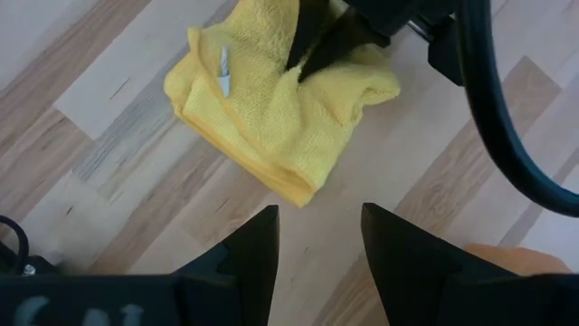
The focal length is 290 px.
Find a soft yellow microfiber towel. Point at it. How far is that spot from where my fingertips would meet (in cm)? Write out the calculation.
Where the fingertips would meet: pixel (319, 217), depth ≈ 11.0 cm
Soft yellow microfiber towel: pixel (280, 126), depth ≈ 23.0 cm
Ahead = object depth − fingertip depth = 23.0 − 11.0 = 12.0 cm
Right of the fingertips ≈ -1.9 cm
Down from the fingertips ≈ -5.0 cm
Straight-line distance = √(ahead² + right² + down²) = √(12.0² + (-1.9)² + (-5.0)²) = 13.1 cm
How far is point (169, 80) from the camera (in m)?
0.23
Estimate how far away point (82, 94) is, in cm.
23.2
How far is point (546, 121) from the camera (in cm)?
25.5
